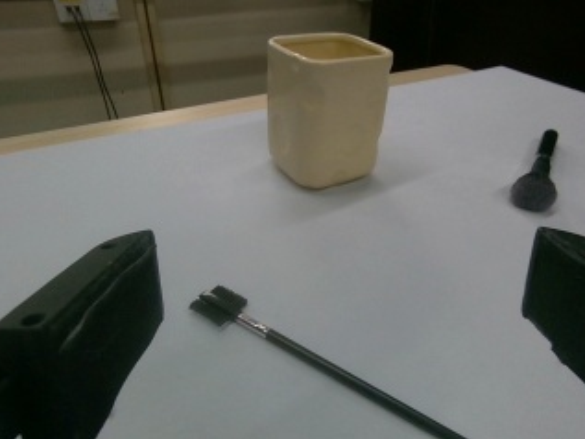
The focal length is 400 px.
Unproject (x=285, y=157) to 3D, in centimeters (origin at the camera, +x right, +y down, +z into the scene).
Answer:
(-0.6, -5.3, 34.0)

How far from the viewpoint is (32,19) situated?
1166mm

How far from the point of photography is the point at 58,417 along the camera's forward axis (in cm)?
6.1

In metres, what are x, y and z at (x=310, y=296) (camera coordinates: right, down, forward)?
(0.011, 0.047, 0.246)

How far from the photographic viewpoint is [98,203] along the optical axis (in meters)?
0.320

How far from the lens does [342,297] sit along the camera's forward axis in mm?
245

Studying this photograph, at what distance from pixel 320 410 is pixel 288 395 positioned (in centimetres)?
1.6

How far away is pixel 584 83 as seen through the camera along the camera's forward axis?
994 millimetres

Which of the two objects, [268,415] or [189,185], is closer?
[268,415]

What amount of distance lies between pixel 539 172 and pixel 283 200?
22.2cm

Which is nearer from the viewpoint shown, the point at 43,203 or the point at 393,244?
the point at 393,244

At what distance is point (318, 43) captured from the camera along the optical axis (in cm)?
34.4

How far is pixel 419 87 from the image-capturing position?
57.1 cm

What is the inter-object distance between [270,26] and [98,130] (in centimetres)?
130.3

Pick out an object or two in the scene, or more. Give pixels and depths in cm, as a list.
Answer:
- thin black brush (318,362): 20.6 cm

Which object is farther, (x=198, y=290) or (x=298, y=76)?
(x=298, y=76)

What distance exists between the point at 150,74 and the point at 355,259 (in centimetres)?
138.8

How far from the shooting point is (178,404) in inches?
7.42
